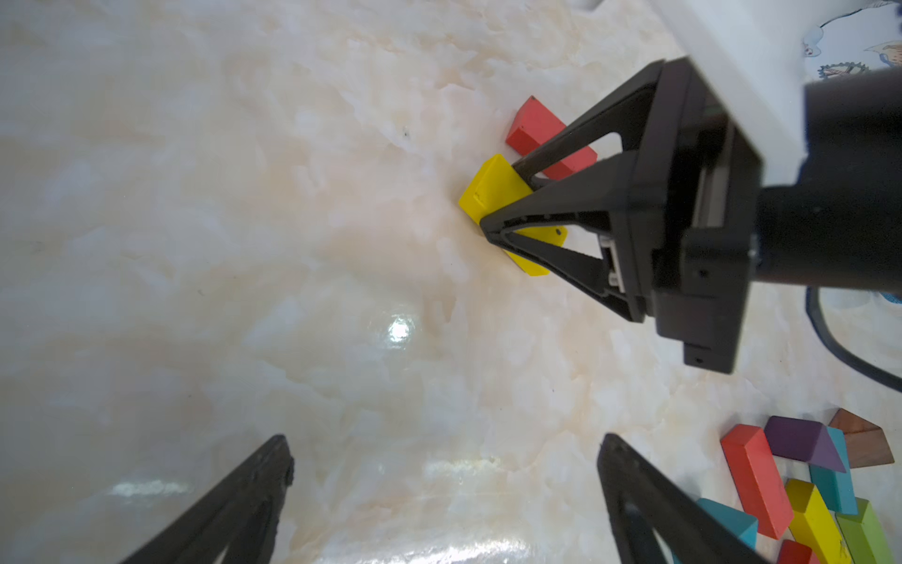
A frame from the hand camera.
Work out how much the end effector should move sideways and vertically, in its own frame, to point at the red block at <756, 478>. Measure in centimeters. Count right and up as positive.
(20.7, -12.1)

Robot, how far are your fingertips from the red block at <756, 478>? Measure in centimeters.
24.9

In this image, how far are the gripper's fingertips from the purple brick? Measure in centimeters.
29.6

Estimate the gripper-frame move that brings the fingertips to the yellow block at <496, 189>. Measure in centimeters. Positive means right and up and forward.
(2.5, 5.1, 10.1)

